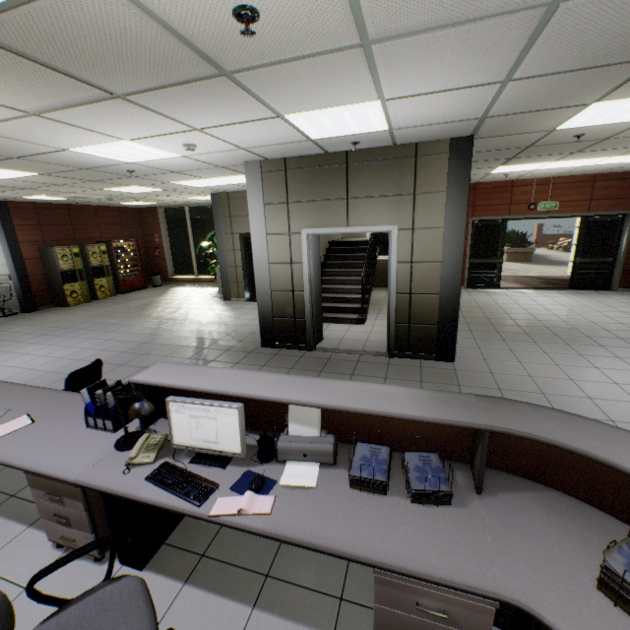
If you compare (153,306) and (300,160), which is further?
(153,306)

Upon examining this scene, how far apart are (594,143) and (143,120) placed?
643 centimetres

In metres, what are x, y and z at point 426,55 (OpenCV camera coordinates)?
(0.76, -1.76, 2.13)

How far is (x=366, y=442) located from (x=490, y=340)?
490 cm

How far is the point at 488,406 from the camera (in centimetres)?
176

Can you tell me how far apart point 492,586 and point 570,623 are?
249 millimetres

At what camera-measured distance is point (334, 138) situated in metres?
4.05

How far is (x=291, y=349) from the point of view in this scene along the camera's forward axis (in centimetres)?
591

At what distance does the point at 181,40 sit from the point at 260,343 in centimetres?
498

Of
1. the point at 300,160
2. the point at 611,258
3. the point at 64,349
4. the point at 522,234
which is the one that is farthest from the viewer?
the point at 522,234

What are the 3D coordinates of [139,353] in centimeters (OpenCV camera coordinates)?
(-337, 75, 604)

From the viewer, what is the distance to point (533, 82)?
2.62 m

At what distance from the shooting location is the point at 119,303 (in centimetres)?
1052

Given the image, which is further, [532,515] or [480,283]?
[480,283]

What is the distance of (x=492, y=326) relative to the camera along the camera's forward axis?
6.73m

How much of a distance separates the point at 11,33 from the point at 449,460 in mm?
3496

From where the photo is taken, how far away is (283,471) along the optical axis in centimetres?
191

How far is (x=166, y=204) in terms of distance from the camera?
12.4 m

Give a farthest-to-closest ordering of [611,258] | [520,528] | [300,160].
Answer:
[611,258]
[300,160]
[520,528]

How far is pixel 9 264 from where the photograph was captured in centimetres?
939

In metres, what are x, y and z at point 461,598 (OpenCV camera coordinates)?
(0.62, 1.21, 1.34)

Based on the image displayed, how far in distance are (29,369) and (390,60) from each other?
7.02m

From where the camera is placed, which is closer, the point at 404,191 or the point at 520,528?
the point at 520,528
